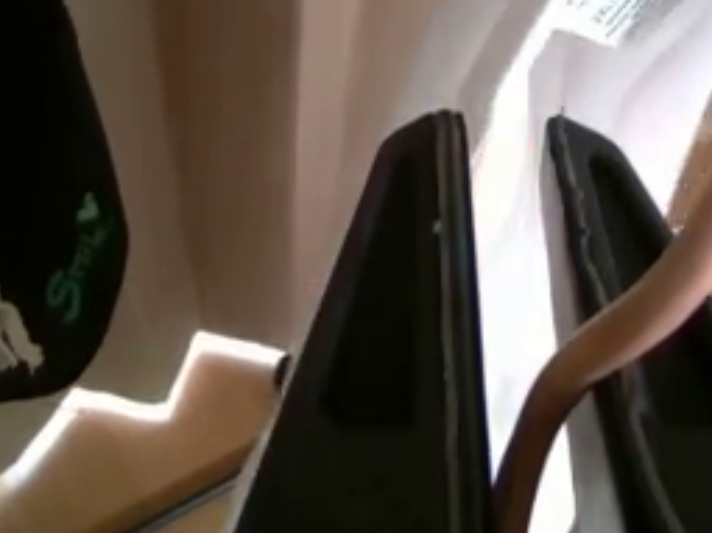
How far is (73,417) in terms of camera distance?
4.172 feet

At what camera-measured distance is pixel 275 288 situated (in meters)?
1.20

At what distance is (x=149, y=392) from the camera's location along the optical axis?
1294 millimetres

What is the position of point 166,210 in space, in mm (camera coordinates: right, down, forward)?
(-200, -62, 990)

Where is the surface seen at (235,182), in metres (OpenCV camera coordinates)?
(-0.126, -0.092, 0.985)

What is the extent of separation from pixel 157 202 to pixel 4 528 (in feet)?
1.64

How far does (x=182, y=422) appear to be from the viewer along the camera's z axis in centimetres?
128.3

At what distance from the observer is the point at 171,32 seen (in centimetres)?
77.3

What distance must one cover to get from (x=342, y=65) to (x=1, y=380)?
526mm

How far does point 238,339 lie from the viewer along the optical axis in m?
1.30

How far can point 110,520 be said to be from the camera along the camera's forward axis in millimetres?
1203

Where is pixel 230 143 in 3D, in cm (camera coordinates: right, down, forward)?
(-12.4, -12.7, 92.7)

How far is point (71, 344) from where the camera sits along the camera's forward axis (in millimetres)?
647

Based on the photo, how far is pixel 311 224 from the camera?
110.0 cm
